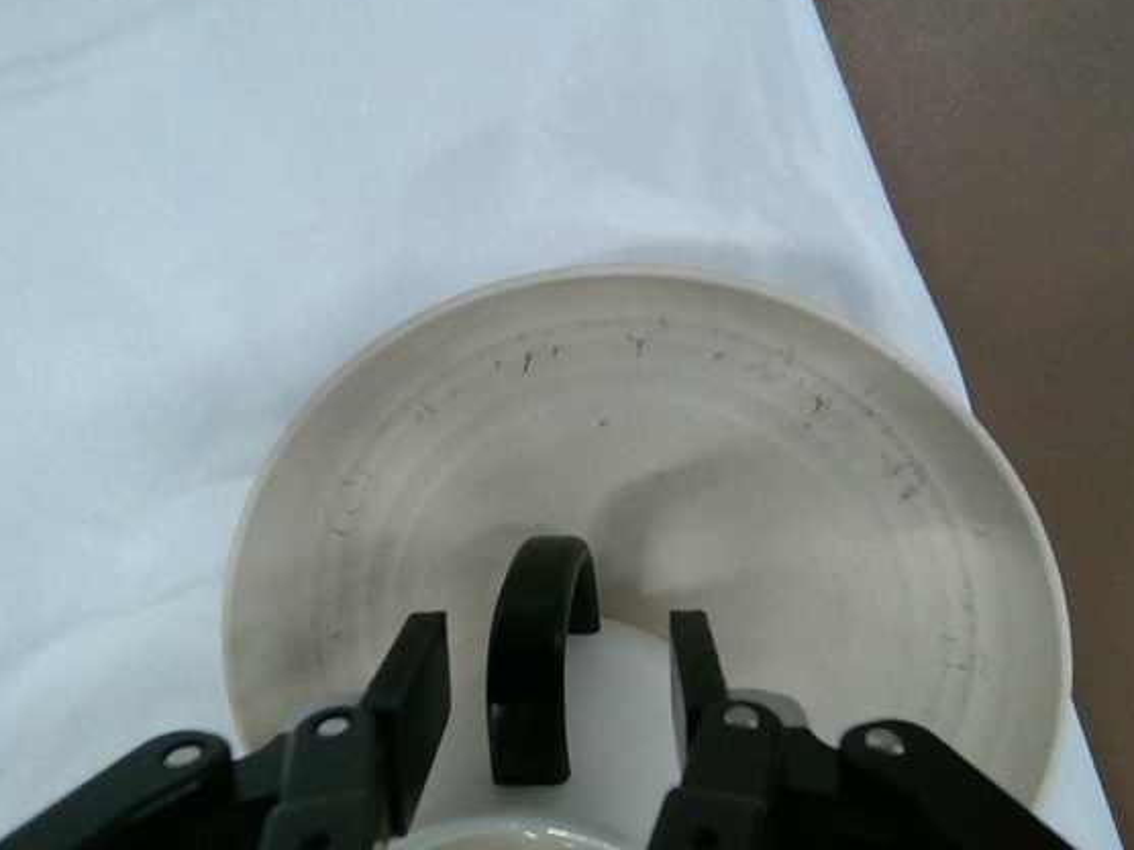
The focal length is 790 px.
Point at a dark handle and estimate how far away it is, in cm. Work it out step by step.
Location: (547, 604)
Edges: (519, 783), (560, 538)
Span in the image = √((560 − 519)² + (783 − 538)²) = 248 px
Physical span ≈ 5.8 cm
Depth = focal length × physical span / span in the image = 790 × 5.8 / 248 = 18.5 cm
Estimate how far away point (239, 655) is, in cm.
24.0
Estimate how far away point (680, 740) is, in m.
0.137
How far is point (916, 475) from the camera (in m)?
0.219
